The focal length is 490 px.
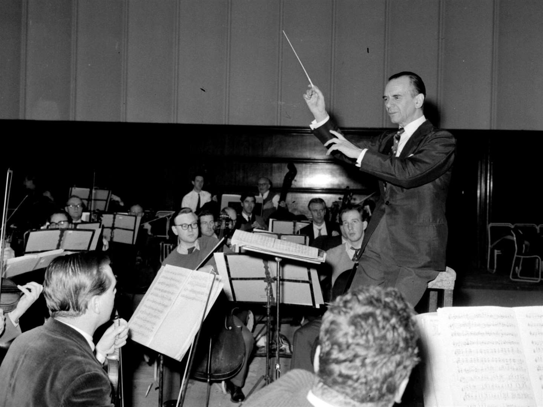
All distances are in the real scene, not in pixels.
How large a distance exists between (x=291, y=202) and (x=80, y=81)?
17.5ft

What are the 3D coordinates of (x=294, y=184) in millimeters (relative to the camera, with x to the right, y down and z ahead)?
(508, -416, 10961)

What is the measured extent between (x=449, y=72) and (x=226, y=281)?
332 inches

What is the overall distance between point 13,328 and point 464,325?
230cm

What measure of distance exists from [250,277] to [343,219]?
4.43 ft

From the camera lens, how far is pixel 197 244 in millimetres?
4539

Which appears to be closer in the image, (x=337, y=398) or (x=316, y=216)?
(x=337, y=398)

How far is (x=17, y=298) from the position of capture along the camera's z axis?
2.97 metres

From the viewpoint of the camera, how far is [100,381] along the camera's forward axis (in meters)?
1.62

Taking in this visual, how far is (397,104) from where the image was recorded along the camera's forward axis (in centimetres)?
250

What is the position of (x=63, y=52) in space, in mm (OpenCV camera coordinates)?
(-4567, -3310, 10789)

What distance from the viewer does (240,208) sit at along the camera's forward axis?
8.45 m

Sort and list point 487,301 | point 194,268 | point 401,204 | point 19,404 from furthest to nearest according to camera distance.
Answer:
point 487,301 → point 194,268 → point 401,204 → point 19,404

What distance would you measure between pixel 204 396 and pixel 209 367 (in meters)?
0.55

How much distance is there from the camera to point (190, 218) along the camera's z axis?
14.8ft

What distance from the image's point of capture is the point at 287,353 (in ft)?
14.8

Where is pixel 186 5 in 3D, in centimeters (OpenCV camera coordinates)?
(-183, -426, 1057)

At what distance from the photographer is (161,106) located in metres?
10.8

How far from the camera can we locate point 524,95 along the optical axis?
9.99m

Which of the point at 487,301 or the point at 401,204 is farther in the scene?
the point at 487,301

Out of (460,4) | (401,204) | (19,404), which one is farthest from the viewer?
(460,4)

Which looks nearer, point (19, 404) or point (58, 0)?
point (19, 404)

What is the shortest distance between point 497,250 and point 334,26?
5.57m
